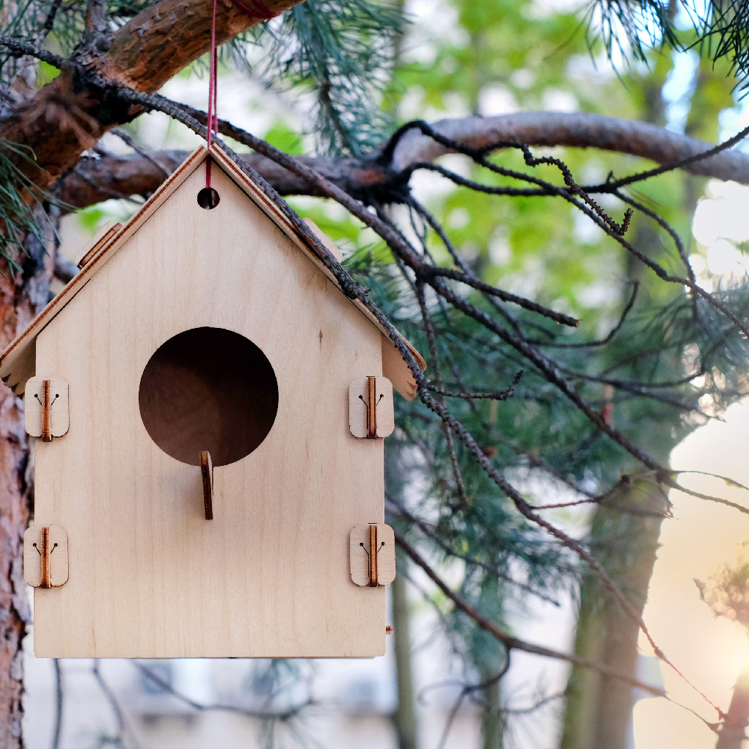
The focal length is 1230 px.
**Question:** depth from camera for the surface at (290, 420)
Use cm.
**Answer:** 52.3cm

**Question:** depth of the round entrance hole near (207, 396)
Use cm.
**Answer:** 61.7cm

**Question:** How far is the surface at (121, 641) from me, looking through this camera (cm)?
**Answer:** 51.0cm

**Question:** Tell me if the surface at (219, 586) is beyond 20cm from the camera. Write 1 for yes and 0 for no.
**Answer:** 1

